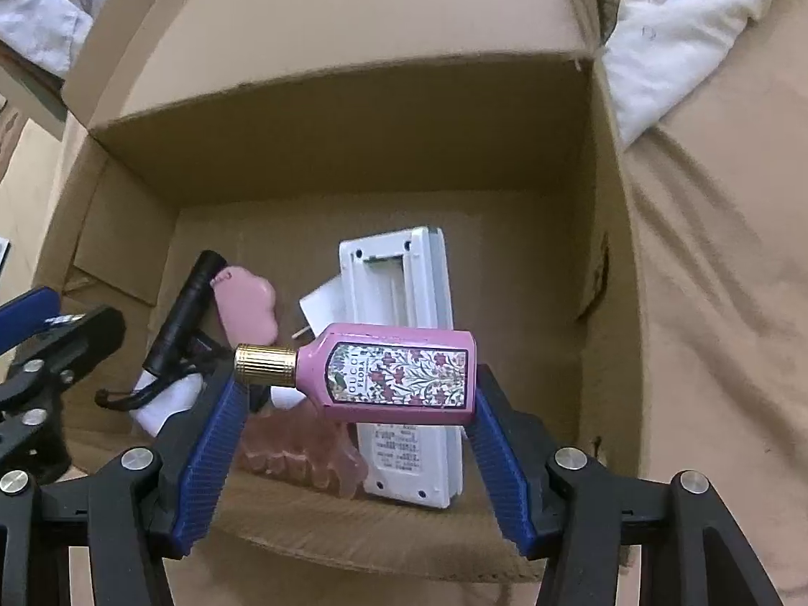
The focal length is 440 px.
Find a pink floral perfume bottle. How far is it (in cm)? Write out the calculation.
Pixel: (397, 374)
Opposite edges: (235, 367), (477, 379)
Apparent span = √((477 - 235)² + (379 - 367)²) = 242 px
Actual span ≈ 6.2 cm
Depth = focal length · actual span / apparent span = 440 · 6.2 / 242 = 11.3 cm
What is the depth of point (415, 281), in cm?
17.6
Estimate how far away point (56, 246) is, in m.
0.21
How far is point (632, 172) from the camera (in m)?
0.22
